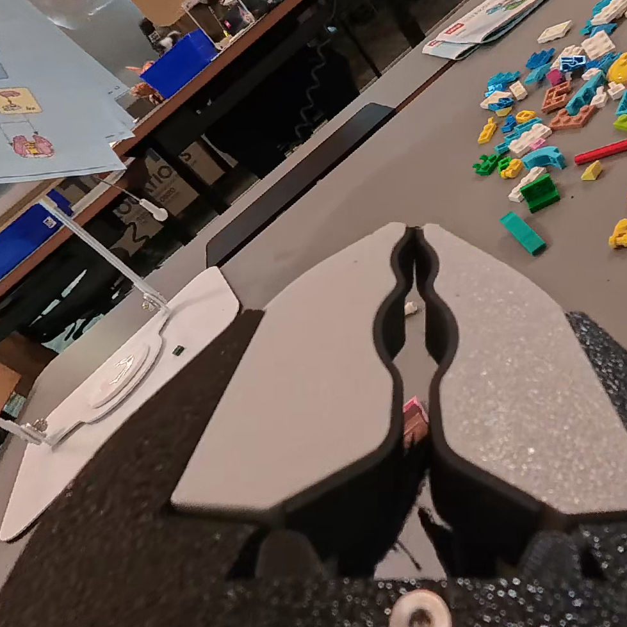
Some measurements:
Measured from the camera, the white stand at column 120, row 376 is 47 centimetres away.
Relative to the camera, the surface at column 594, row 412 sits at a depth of 7 centimetres.
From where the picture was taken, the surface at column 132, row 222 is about 191 centimetres away.
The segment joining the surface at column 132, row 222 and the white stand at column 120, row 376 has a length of 156 centimetres.
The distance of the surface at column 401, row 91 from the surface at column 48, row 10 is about 373 centimetres.
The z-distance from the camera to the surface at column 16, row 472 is 52 centimetres.
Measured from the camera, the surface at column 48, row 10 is 343 centimetres away.
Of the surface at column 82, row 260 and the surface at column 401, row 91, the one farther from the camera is the surface at column 82, row 260.
